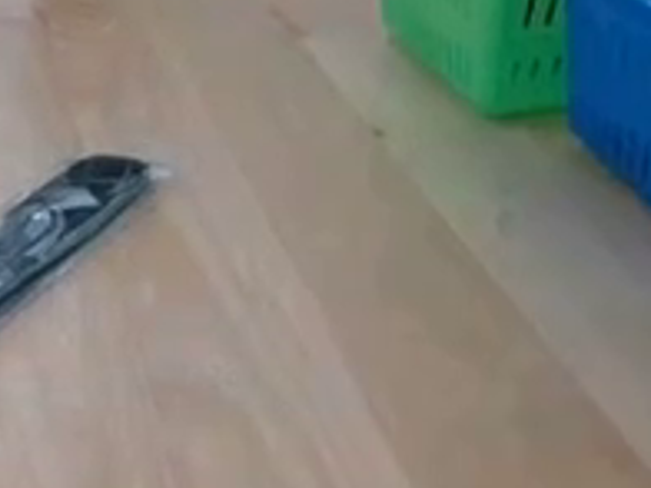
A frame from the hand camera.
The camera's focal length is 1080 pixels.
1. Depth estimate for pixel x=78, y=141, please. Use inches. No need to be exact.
14 in
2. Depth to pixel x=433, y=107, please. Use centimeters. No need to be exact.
39 cm
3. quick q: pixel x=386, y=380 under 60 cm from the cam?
yes
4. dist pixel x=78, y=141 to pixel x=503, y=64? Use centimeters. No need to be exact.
14 cm
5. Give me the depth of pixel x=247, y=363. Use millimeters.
258 mm
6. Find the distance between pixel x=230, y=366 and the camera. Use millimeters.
256 mm
